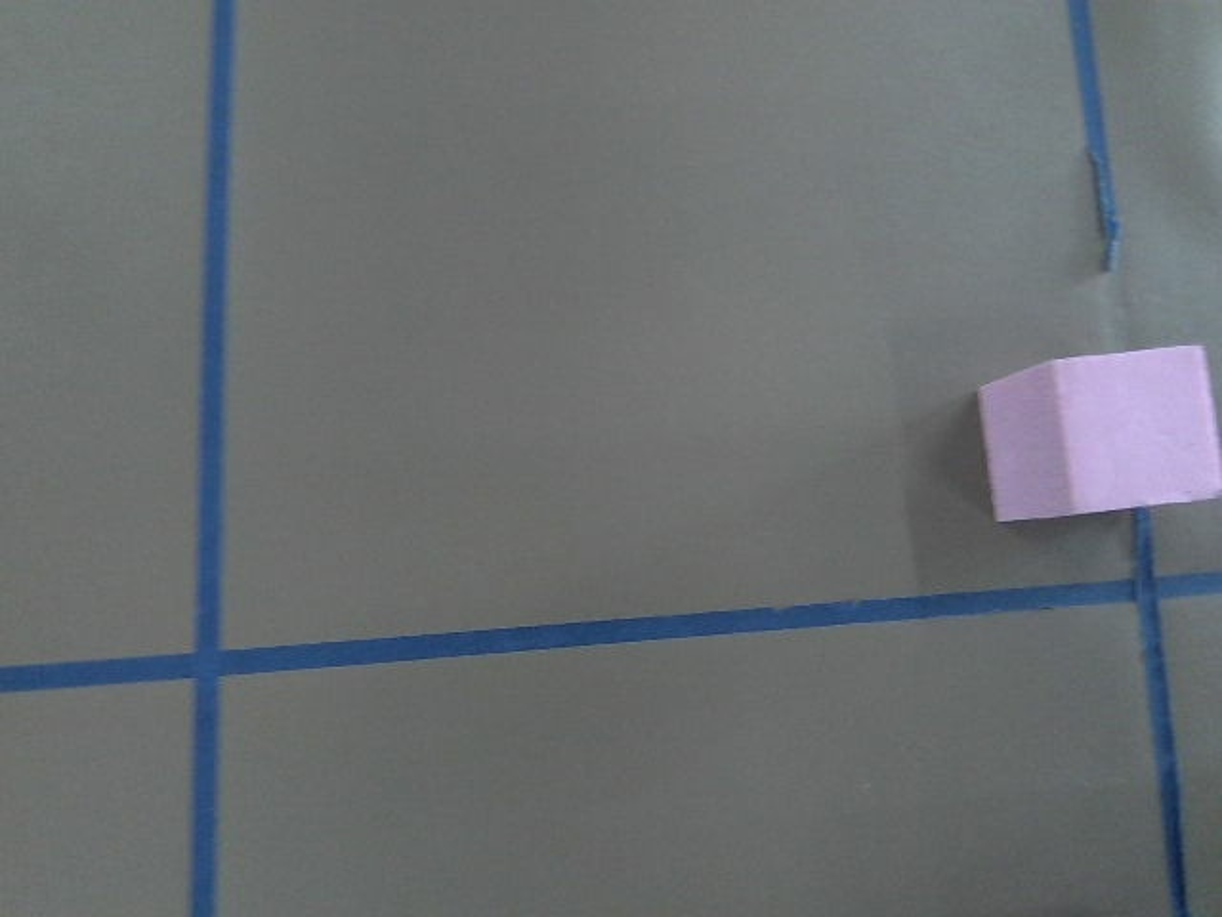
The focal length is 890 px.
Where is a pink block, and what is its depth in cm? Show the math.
Location: (1114, 430)
Edges: (1092, 357), (1110, 509)
Apparent size = sqrt((1110 - 1092)^2 + (509 - 357)^2) = 153 px
True size ≈ 6.1 cm
Distance from the camera = focal length * true size / apparent size = 890 * 6.1 / 153 = 35.5 cm
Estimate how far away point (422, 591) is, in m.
0.385
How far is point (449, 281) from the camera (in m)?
0.400
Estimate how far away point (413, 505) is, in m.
0.388
